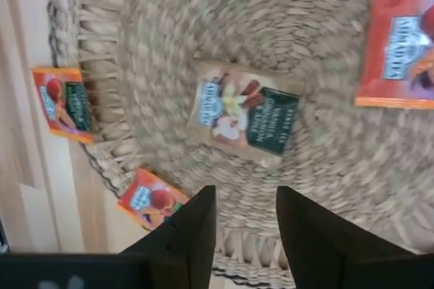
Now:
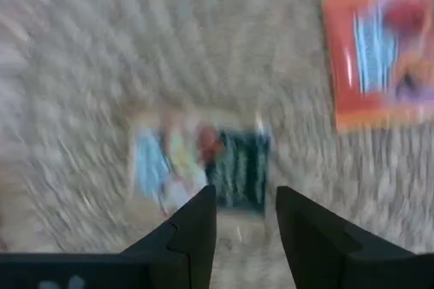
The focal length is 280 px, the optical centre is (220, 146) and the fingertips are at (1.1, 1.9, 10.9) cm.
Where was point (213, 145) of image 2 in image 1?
[256, 96]
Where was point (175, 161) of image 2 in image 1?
[226, 102]
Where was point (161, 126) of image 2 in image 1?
[220, 75]
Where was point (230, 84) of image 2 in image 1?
[279, 52]
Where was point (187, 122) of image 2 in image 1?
[239, 75]
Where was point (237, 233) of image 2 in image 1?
[261, 161]
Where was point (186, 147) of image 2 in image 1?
[236, 94]
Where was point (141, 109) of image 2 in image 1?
[207, 59]
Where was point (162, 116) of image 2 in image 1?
[222, 67]
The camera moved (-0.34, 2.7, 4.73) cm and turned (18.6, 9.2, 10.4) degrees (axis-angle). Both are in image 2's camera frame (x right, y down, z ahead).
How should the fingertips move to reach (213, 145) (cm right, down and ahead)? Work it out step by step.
Same point in image 1: (256, 96)
Lens distortion: small
Corrected for the turn = (256, 96) rotated by (-18.6, -9.2, -10.4) degrees = (209, 186)
Parallax in y = 186 - 145 = 41 px
Pixels from centre = 186 - 146 = 40 px
Depth = (focal length * move down - pixels from centre * move ahead) / parallax = (280 * 2.7 - 40 * 4.73) / 41 = (756 - 189.2) / 41 = 566.8 / 41 = 13.8 cm
Right of the camera = (x - centre x) * depth / focal length = (213 - 220) * 13.8 / 280 = -0.3 cm
Down from the camera = (y - centre y) * depth / focal length = (145 - 146) * 13.8 / 280 = 0.0 cm
From the fingertips = (right, down, depth) - fingertips = (-0.3, 0.0, 13.8) - (1.1, 1.9, 10.9) = (-1.4, -1.9, 2.9) cm
Between the fingers? no
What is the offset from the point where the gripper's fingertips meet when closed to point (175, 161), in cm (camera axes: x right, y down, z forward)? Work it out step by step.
Same point in image 1: (226, 102)
Lens distortion: small
Corrected for the turn = (226, 102) rotated by (-18.6, -9.2, -10.4) degrees = (181, 197)
Parallax in y = 197 - 161 = 36 px
Pixels from centre = 197 - 146 = 51 px
Depth = (focal length * move down - pixels from centre * move ahead) / parallax = (280 * 2.7 - 51 * 4.73) / 36 = (756 - 241.23) / 36 = 514.77 / 36 = 14.3 cm
Right of the camera = (x - centre x) * depth / focal length = (175 - 220) * 14.3 / 280 = -2.3 cm
Down from the camera = (y - centre y) * depth / focal length = (161 - 146) * 14.3 / 280 = 0.8 cm
From the fingertips = (right, down, depth) - fingertips = (-2.3, 0.8, 14.3) - (1.1, 1.9, 10.9) = (-3.4, -1.1, 3.4) cm
Between the fingers? no
